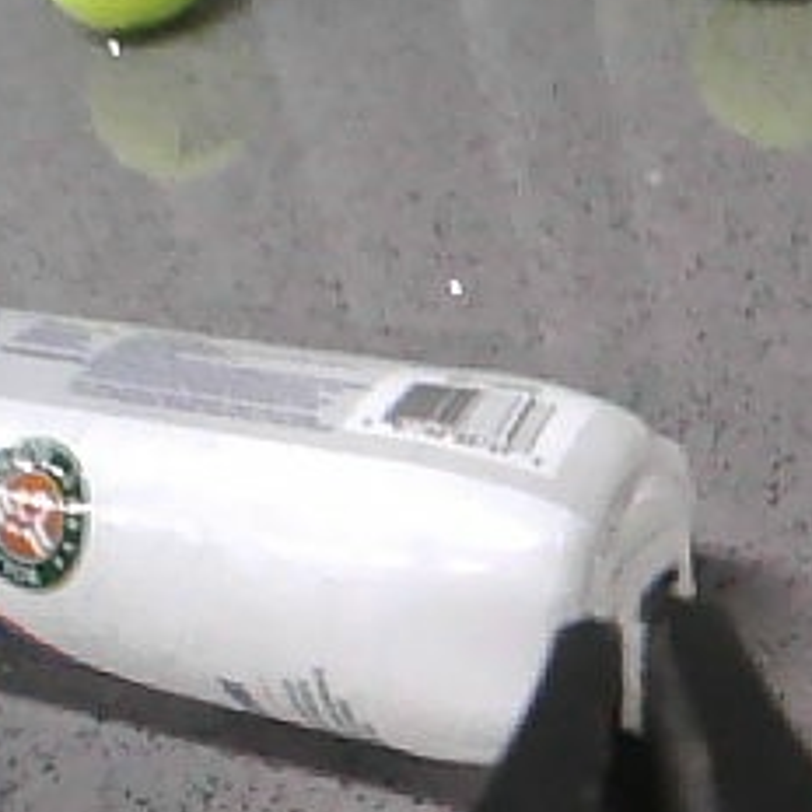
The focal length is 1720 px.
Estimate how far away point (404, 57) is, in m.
0.618
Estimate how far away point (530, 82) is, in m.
0.588
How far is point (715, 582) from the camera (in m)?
0.378
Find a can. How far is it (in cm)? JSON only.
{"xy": [348, 544], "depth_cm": 30.9}
